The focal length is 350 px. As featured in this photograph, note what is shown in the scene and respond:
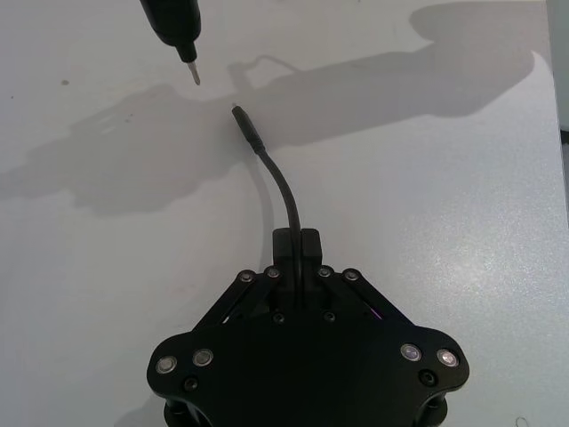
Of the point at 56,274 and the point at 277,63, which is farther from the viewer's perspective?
the point at 277,63

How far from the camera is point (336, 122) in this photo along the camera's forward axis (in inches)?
9.00

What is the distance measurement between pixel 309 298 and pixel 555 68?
0.287 meters

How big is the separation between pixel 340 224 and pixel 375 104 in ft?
0.310

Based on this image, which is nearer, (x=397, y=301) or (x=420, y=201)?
(x=397, y=301)

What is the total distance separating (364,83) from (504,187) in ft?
0.371

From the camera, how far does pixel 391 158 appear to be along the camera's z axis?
0.214 meters

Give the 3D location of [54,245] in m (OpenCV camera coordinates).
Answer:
(-0.128, 0.015, 0.194)

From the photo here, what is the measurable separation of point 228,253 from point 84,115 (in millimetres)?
150

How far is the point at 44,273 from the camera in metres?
0.186

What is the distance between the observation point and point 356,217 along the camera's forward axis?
0.196 m

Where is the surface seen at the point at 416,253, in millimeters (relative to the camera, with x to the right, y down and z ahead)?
(69, 19, 184)

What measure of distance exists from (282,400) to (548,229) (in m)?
0.181

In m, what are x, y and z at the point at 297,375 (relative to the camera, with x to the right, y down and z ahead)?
(0.003, 0.042, 0.092)

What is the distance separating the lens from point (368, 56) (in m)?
0.257

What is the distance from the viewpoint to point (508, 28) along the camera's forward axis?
0.873ft

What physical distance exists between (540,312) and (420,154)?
105 millimetres

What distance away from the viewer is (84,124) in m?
0.236

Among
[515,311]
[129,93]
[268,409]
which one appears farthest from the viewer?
[129,93]

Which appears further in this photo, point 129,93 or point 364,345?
point 129,93

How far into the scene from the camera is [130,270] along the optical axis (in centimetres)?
18.5

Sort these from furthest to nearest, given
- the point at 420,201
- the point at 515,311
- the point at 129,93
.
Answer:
the point at 129,93, the point at 420,201, the point at 515,311

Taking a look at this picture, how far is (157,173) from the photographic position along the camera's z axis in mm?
215
